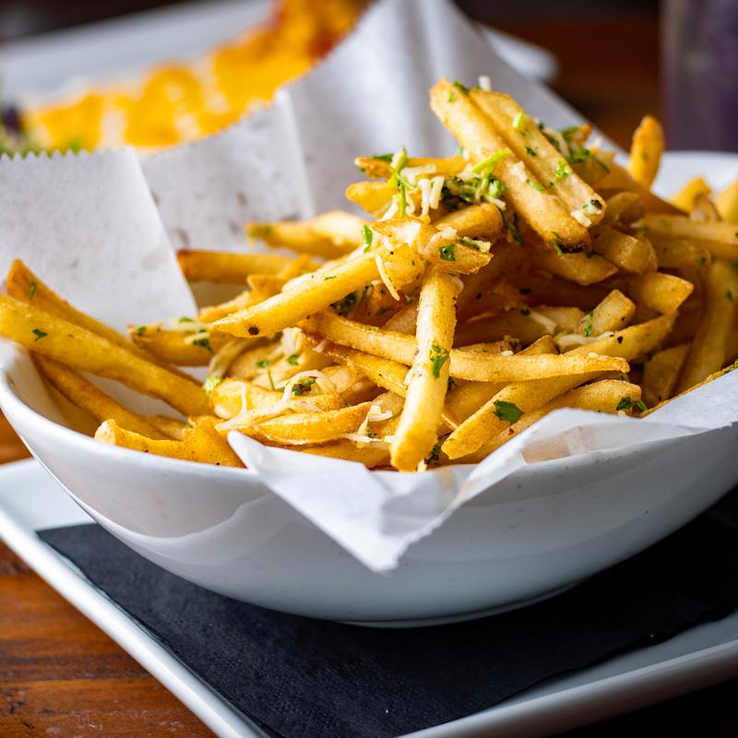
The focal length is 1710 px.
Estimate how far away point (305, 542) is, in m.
0.455
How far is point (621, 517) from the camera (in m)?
0.474
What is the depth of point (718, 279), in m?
0.549
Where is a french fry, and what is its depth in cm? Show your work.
Location: (459, 357)
Edge pixels: (304, 327), (623, 371)
Span in the image = √((623 − 304)² + (371 − 327)²) = 322 px
Physical span ≈ 9.0 cm
Depth = focal length × physical span ÷ span in the image = 1710 × 9.0 ÷ 322 = 47.8 cm
